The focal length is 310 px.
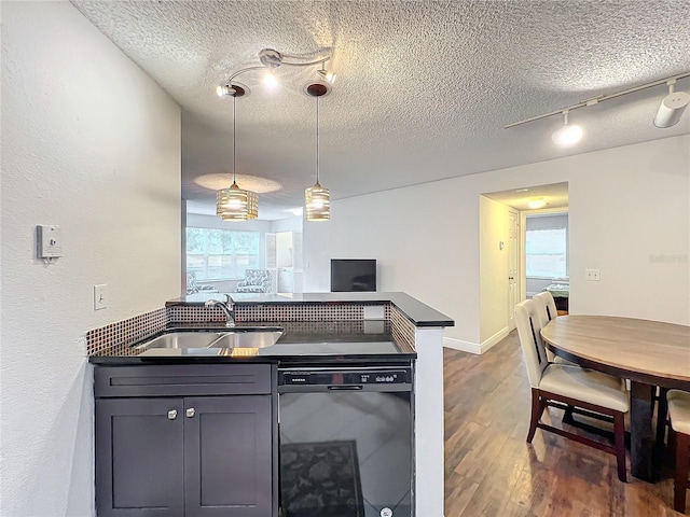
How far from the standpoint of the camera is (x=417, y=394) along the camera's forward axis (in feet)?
4.83

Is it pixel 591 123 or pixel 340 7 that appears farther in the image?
pixel 591 123

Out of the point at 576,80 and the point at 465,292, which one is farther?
the point at 465,292

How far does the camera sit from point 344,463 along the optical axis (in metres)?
1.45

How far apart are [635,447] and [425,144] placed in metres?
2.76

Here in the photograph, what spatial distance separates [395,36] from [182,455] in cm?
226

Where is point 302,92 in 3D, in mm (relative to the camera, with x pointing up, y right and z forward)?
(1111, -284, 2047)

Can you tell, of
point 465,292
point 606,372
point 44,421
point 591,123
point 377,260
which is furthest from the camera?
point 377,260

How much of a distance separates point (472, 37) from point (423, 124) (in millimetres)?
1054

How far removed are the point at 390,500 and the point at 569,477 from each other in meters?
1.24

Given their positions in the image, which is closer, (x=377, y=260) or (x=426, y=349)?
(x=426, y=349)

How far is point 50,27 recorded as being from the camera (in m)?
1.22

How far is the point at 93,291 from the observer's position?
145 centimetres

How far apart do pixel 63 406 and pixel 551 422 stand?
315cm

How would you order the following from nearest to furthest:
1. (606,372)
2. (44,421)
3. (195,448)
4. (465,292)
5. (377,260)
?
1. (44,421)
2. (195,448)
3. (606,372)
4. (465,292)
5. (377,260)

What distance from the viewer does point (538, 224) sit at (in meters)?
7.88

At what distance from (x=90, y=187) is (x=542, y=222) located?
895 cm

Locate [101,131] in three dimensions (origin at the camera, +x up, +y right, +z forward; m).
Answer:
(0.62, -1.19, 1.50)

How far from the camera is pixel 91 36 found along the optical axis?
1.42 metres

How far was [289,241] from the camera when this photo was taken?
948cm

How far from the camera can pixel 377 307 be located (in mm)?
2205

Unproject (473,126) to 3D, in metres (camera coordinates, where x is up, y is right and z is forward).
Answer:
(1.13, 1.10, 2.62)

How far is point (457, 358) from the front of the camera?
4.04 meters
